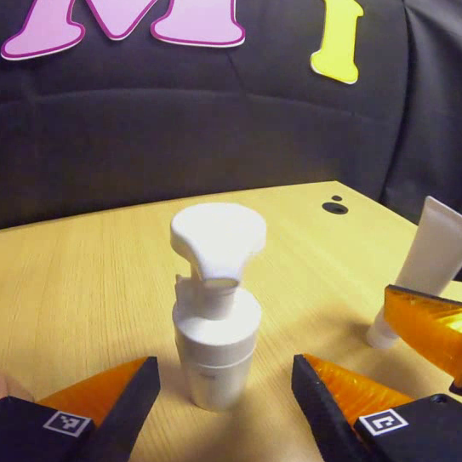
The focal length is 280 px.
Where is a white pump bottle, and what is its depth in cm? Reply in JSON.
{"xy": [219, 230], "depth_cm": 9.8}
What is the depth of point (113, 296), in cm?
28.9
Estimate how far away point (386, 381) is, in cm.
20.5
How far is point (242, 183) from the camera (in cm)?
53.6
